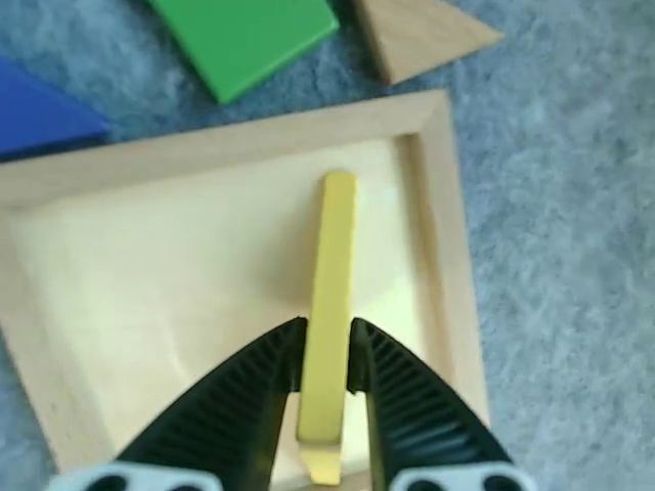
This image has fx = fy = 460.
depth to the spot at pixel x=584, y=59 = 5.3 inches
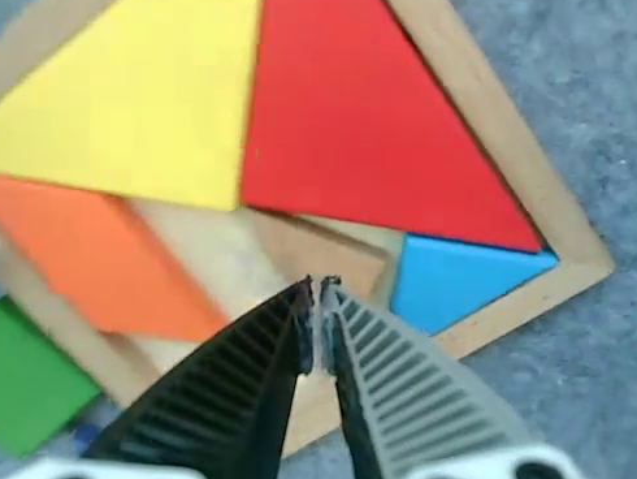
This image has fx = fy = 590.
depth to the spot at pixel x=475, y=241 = 5.1 inches
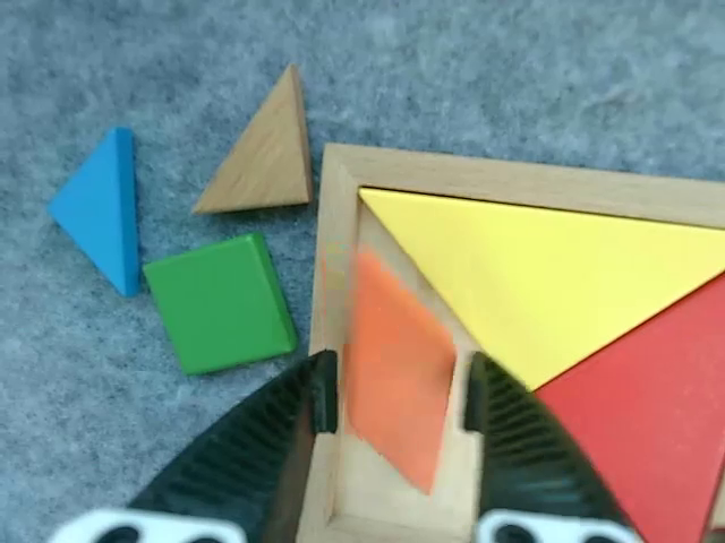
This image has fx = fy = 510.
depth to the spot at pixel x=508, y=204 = 4.9 inches
